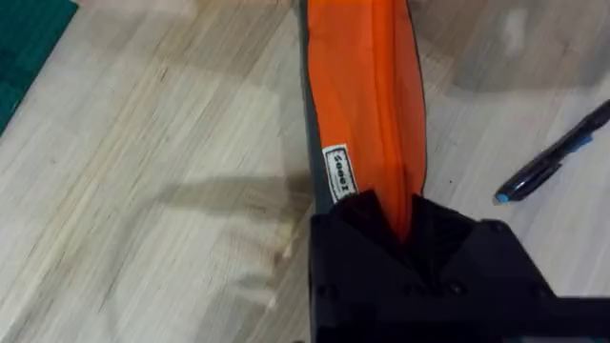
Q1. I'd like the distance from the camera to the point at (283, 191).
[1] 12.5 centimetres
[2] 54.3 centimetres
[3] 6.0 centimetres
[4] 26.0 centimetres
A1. 4

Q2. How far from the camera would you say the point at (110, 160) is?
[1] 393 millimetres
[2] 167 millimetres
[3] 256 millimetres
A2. 3

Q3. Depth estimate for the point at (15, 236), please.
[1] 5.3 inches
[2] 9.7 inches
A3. 2

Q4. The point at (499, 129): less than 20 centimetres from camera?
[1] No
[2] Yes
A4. 1

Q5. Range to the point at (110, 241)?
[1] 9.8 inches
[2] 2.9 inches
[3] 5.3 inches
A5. 1

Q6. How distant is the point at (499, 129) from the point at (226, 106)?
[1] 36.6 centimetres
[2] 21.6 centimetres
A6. 2

